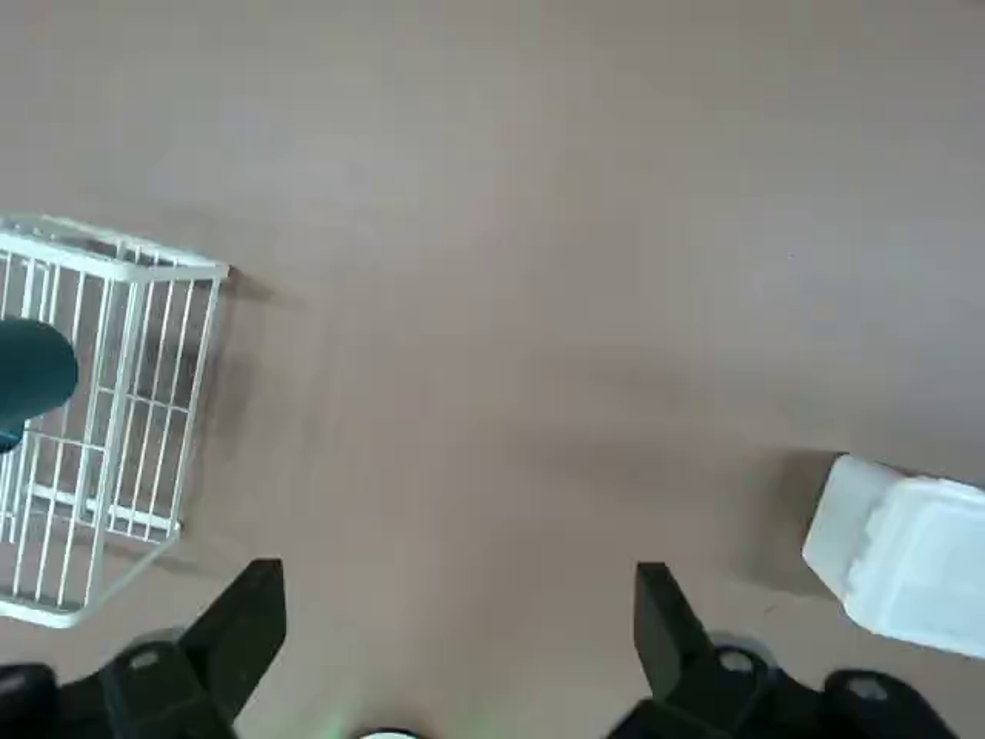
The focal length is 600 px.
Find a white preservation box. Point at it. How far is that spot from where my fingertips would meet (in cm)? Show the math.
Where the fingertips would meet: pixel (463, 571), depth ≈ 15.6 cm
White preservation box: pixel (894, 545), depth ≈ 53.6 cm
Forward = object depth − fingertip depth = 53.6 − 15.6 = 38.0 cm
Right of the fingertips ≈ 37.0 cm
Down from the fingertips ≈ 10.1 cm
Total distance = √(forward² + right² + down²) = √(38.0² + 37.0² + 10.1²) = 54.0 cm
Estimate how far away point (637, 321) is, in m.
0.624
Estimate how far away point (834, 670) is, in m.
0.695
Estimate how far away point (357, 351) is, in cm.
63.4
